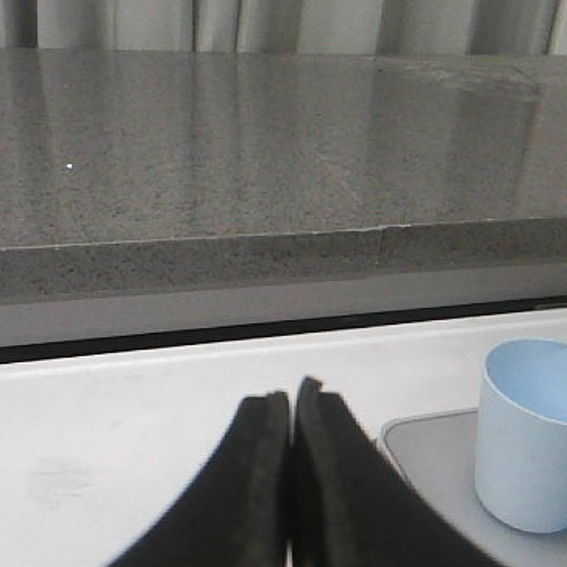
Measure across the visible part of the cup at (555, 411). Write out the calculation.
True size ≈ 9.7 cm
Edge pixels: (540, 531), (565, 344)
Apparent size = √((565 − 540)² + (531 − 344)²) = 189 px
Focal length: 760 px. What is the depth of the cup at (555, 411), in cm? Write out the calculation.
Distance = focal length × true size ÷ apparent size = 760 × 9.7 ÷ 189 = 39.0 cm
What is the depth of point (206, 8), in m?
1.085
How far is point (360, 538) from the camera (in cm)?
7.6
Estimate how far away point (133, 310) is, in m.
0.574
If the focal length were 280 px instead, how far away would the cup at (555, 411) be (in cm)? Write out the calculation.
Distance = focal length × true size ÷ apparent size = 280 × 9.7 ÷ 189 = 14.4 cm
